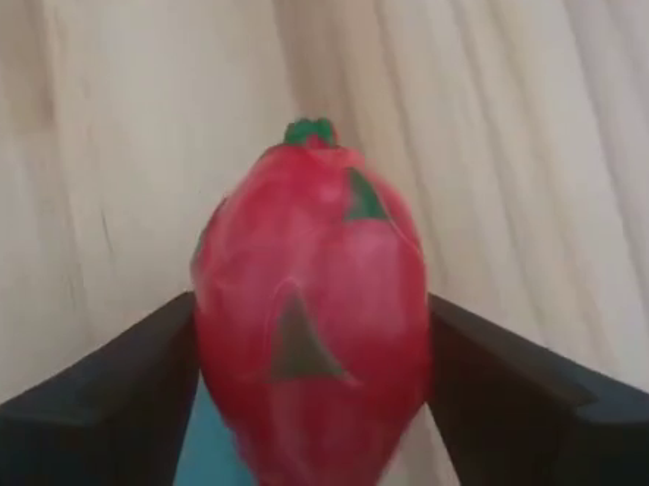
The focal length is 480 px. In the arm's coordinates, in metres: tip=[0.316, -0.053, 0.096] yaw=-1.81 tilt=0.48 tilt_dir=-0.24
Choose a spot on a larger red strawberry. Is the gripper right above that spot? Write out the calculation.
Larger red strawberry: pixel (311, 275)
Spot straight below the gripper: (314, 306)
Gap right in the image ≈ -0.004 m
Gap up in the image ≈ 0.007 m
Image right, in the arm's axes = (cos(yaw), sin(yaw)) = (cos(-1.81), sin(-1.81)) = (-0.237, -0.972)
Image up, in the arm's axes = (-sin(yaw), cos(yaw)) = (0.972, -0.237)
Move = gap right * image right + gap up * image up = -0.004 * (-0.237, -0.972) + 0.007 * (0.972, -0.237) = (0.008, 0.002) m
Goal = tip + move = (0.316, -0.053) + (0.008, 0.002) = (0.324, -0.051) m
Length of the move = sqrt(0.008^2 + 0.002^2) = 0.008 m
Lined up (within 0.02 m)? 0.008 < 0.02, so yes
